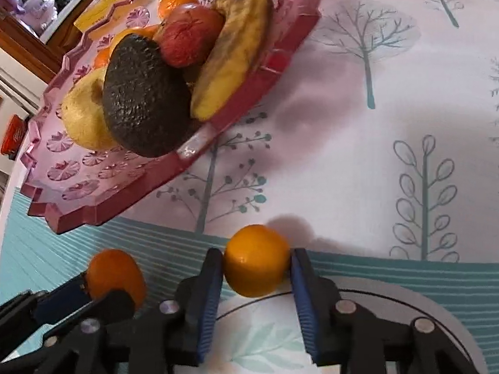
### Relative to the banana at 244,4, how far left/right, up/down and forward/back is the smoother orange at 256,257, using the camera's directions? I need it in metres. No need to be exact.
0.01m to the right, 0.14m down, 0.02m back

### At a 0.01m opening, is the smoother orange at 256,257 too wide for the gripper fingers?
yes

